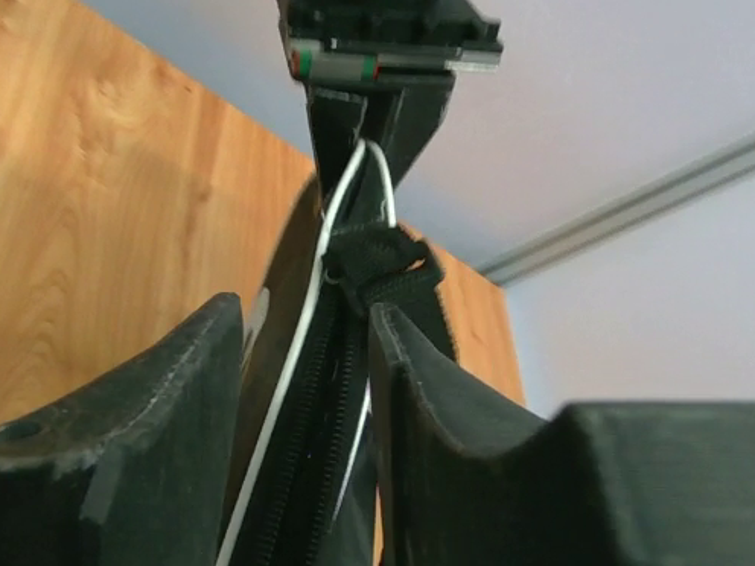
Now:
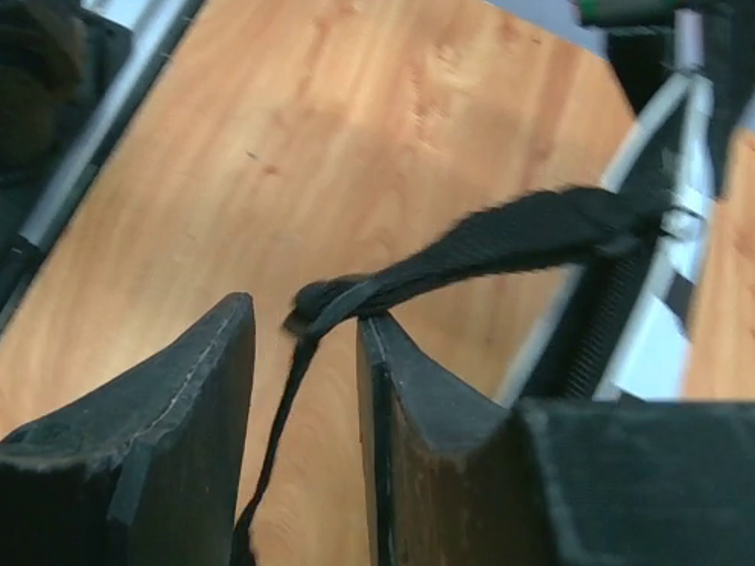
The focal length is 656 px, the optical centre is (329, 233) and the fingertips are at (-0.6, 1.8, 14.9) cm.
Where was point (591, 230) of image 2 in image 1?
[396, 260]
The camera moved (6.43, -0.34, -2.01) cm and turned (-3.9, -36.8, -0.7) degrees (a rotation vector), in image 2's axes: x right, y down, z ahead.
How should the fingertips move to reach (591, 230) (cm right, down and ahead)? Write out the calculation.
Same point in image 1: (396, 260)
Lens distortion: small
Without the rotation = (396, 260) rotated by (3.9, 36.8, 0.7) degrees = (933, 219)
Disparity in x = 933 − 591 = 342 px
Pixels from centre = 933 − 329 = 604 px
Depth = (focal length × move right − pixels from centre × move ahead) / disparity = (656 × 6.43 − 604 × (-2.01)) / 342 = (4218.08 − (-1214.04)) / 342 = 5432.12 / 342 = 15.9 cm
Right of the camera = (x − centre x) × depth / focal length = (591 − 329) × 15.9 / 656 = 6.4 cm
Down from the camera = (y − centre y) × depth / focal length = (230 − 233) × 15.9 / 656 = -0.1 cm
Offset = (right, down, depth) − fingertips = (6.4, -0.1, 15.9) − (-0.6, 1.8, 14.9) = (7.0, -1.9, 1.0) cm
Between the fingers? no
